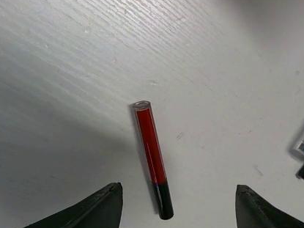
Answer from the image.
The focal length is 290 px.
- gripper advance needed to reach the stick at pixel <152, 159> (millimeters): 57
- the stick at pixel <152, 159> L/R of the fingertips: left
